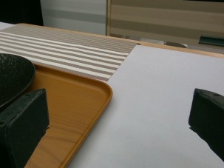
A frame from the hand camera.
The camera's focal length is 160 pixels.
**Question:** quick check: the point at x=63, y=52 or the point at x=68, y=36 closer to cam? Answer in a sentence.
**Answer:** It looks like the point at x=63, y=52 is nearer.

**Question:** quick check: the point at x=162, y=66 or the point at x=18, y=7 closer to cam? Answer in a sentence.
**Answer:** It looks like the point at x=162, y=66 is nearer.

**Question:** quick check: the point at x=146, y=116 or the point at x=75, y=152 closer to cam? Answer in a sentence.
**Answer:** It looks like the point at x=75, y=152 is nearer.

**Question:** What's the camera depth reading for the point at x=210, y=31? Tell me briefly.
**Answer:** Estimated at 125.0 cm.

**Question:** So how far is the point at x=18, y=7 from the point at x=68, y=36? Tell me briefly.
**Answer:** About 110.7 cm.

